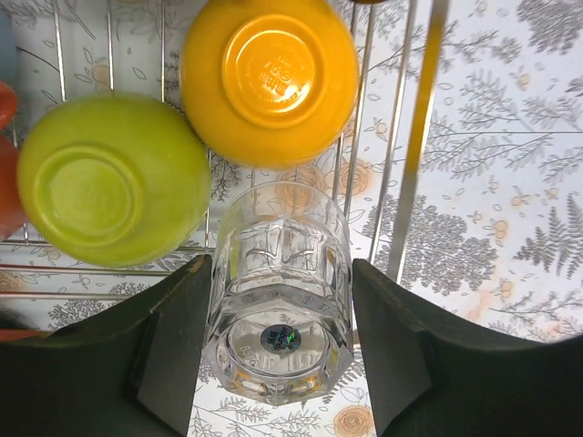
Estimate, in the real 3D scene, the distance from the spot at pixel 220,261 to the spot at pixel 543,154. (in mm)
291 millimetres or so.
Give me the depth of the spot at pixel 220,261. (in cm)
I'd say 13.5 centimetres.
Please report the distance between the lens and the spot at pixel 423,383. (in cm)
The camera is 6.6 centimetres from the spot at pixel 423,383.
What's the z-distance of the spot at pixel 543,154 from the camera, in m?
Roughly 0.290 metres from the viewpoint.
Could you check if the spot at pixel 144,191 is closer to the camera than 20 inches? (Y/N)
Y.
